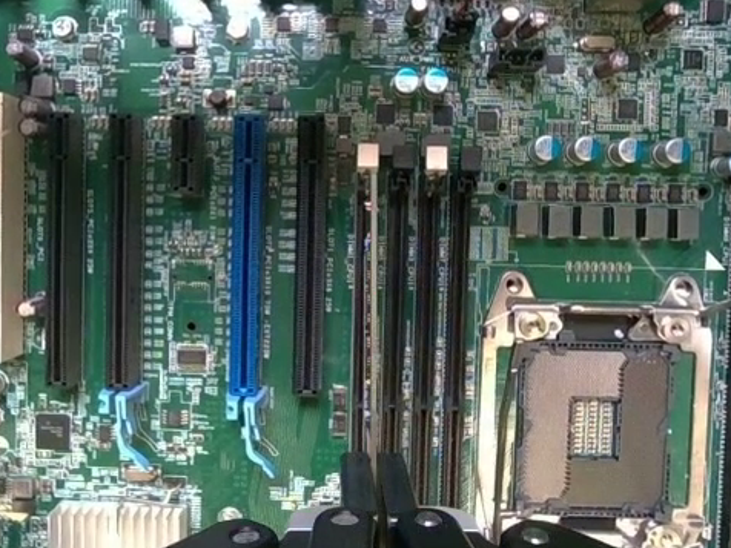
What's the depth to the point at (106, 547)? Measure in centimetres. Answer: 20 cm.
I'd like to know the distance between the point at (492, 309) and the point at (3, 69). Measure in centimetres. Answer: 18 cm.
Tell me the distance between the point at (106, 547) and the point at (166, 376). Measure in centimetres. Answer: 6 cm.
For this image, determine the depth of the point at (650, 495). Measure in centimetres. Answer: 21 cm.
